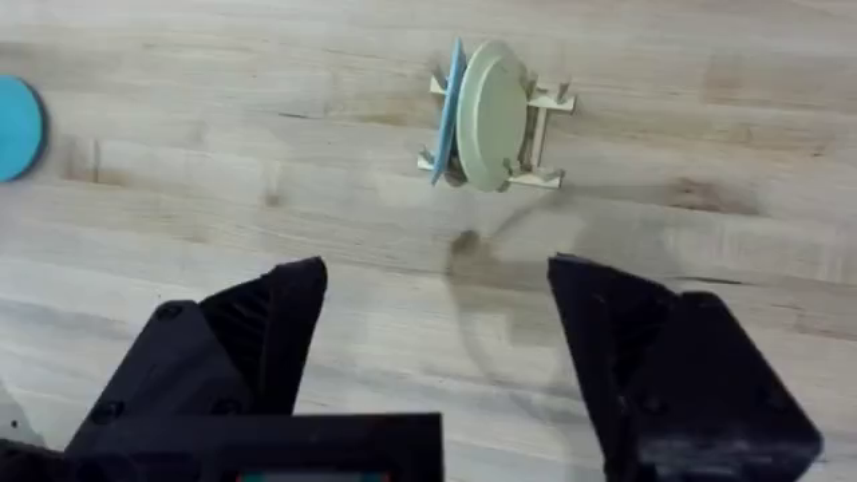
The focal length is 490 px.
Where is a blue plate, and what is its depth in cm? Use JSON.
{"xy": [22, 122], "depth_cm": 51.5}
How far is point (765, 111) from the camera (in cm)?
40.8
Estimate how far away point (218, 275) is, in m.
0.488
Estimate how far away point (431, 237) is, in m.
0.454
